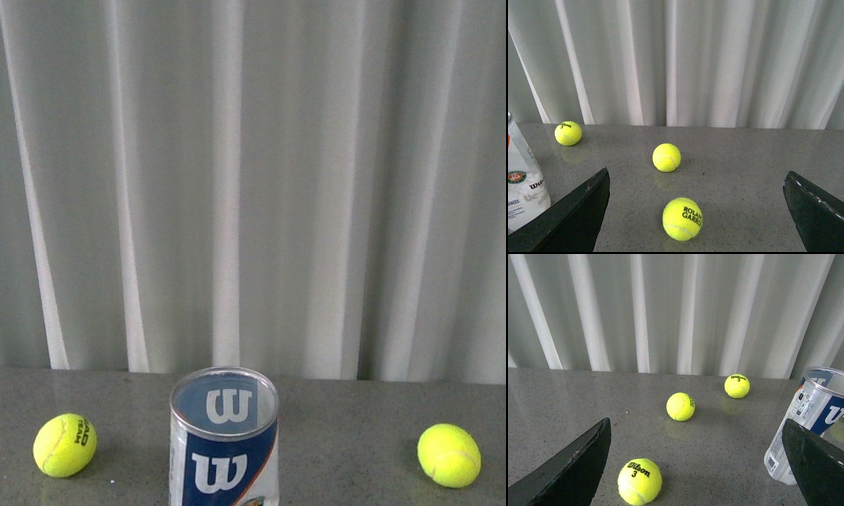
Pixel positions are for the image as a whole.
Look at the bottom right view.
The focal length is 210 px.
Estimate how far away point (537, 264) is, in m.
0.54
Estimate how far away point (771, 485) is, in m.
0.38
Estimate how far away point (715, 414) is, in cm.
54.1
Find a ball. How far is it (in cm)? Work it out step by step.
Location: (640, 481)
Opposite edges: (617, 482), (662, 482)
Apparent span = 662 - 617 = 45 px
True span ≈ 6.9 cm
Depth = focal length * true span / apparent span = 210 * 6.9 / 45 = 32.2 cm
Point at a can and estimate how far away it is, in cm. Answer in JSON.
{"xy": [810, 422], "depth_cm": 29.7}
